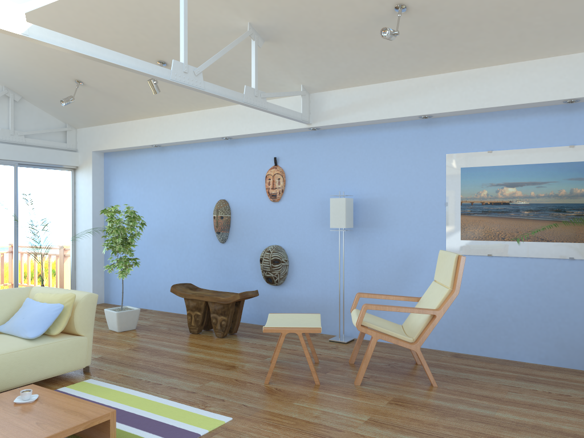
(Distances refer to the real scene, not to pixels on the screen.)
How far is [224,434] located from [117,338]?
2.73 meters

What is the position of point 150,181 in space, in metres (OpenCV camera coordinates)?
(-1.92, -0.52, 6.87)

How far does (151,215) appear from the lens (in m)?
6.87

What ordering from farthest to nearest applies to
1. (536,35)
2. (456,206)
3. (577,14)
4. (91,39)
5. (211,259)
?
1. (211,259)
2. (91,39)
3. (456,206)
4. (536,35)
5. (577,14)

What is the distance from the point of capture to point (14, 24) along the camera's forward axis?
2.68 metres

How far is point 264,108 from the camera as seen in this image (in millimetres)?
4603

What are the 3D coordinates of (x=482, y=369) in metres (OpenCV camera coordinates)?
(1.57, 1.24, 4.17)

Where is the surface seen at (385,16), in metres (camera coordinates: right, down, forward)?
(0.74, -1.61, 4.02)

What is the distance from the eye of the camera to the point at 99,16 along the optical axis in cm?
474

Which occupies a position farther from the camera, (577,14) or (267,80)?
(267,80)

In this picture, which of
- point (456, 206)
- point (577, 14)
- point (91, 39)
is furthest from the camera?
point (91, 39)

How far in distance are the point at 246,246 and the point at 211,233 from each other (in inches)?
21.8

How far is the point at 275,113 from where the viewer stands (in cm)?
475

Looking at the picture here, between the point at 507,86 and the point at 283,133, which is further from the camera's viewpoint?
the point at 283,133

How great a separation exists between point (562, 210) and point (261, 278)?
3188mm

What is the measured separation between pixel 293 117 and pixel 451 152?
1.56 meters

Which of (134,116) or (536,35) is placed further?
(134,116)

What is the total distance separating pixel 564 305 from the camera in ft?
13.9

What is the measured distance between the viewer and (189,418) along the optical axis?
10.3 feet

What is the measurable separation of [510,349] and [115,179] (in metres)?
5.54

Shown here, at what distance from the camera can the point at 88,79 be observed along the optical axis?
5935 millimetres

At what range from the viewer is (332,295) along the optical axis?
17.7ft

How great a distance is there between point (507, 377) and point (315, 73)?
126 inches
